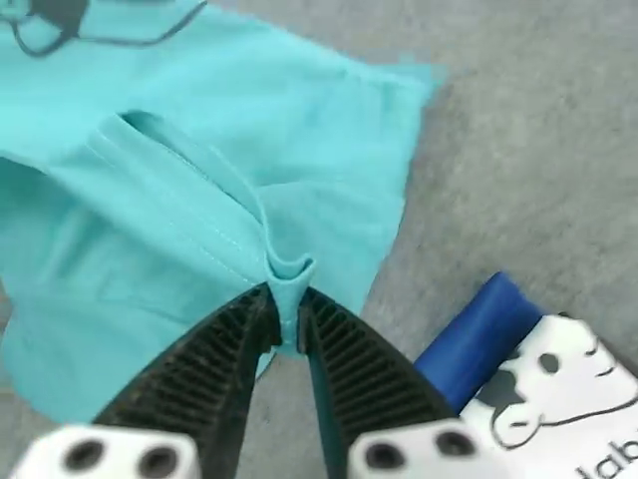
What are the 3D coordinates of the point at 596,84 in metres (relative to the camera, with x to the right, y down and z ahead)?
(0.163, -0.086, 0.260)

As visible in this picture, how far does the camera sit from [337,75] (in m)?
0.221

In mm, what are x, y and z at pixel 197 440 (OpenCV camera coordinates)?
(-20, 36, 79)

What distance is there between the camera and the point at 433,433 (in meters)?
0.077

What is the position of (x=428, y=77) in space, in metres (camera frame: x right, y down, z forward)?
(0.062, -0.085, 0.245)

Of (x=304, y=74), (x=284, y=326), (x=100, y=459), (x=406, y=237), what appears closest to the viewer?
(x=100, y=459)

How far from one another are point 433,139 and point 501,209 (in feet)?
0.191

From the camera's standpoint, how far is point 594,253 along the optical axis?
0.275 m

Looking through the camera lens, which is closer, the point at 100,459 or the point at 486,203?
the point at 100,459

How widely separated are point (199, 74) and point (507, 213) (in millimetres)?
184

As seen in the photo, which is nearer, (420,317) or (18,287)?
(18,287)

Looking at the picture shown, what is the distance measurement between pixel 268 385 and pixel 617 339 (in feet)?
0.721

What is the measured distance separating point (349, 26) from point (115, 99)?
122 millimetres

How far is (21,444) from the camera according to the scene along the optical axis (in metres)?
0.240

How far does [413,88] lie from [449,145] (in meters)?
0.044

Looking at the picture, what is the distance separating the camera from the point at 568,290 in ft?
0.905

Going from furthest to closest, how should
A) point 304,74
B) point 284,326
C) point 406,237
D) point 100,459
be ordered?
point 406,237, point 304,74, point 284,326, point 100,459

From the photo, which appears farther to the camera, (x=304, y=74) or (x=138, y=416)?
(x=304, y=74)

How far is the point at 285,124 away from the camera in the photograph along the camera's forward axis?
217 mm

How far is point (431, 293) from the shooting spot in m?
0.262

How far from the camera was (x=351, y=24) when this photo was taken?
23.5 cm

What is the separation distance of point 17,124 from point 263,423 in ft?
0.642

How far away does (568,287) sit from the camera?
27.6cm
